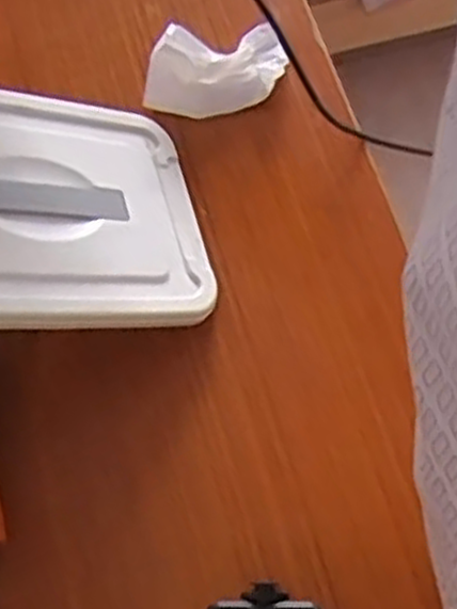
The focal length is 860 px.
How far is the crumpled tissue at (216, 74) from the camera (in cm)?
66.4
